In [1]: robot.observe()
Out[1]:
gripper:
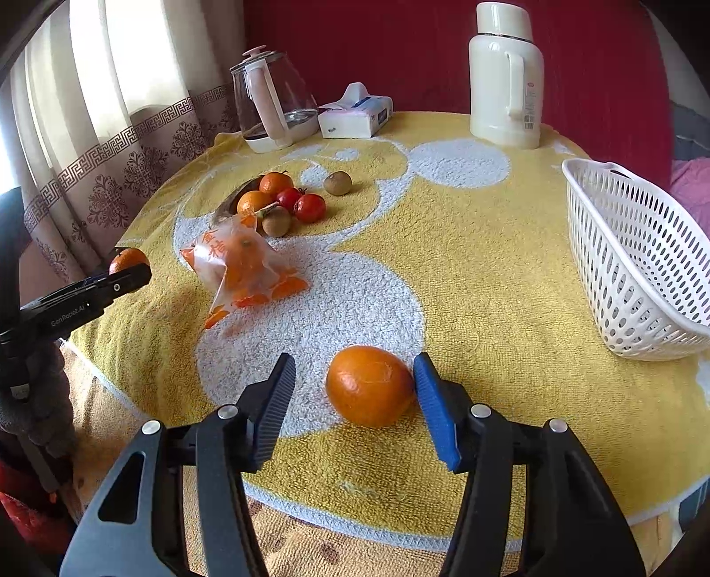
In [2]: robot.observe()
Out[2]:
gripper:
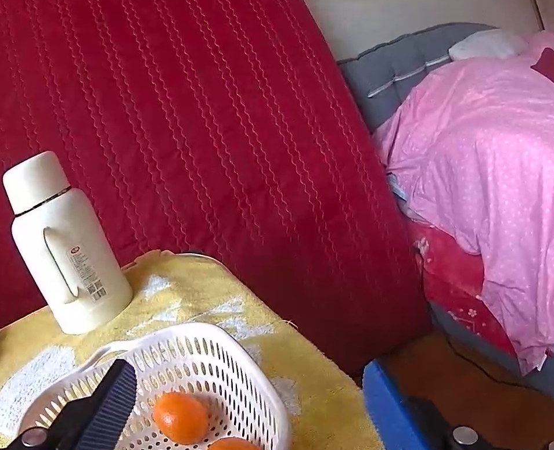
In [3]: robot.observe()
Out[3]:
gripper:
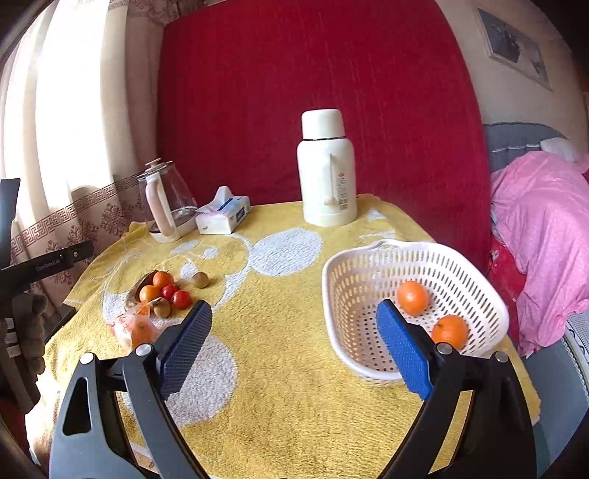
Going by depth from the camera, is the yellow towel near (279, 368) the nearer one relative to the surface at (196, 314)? no
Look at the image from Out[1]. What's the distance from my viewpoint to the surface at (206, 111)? 27.0 inches
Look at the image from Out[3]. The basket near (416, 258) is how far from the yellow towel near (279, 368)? 7.8 inches
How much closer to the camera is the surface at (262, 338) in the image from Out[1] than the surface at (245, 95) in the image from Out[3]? 28.5 inches
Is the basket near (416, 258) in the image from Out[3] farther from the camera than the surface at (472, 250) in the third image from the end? yes
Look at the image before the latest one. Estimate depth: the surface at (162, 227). 37.5 inches
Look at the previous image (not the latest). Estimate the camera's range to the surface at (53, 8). 32.7 inches
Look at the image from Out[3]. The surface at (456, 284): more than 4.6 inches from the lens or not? yes
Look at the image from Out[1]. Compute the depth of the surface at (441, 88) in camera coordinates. 26.4 inches
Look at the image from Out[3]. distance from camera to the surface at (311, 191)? 18.1 inches
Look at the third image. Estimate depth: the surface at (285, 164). 38.0 inches
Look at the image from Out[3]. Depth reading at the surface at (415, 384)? 2.5 inches
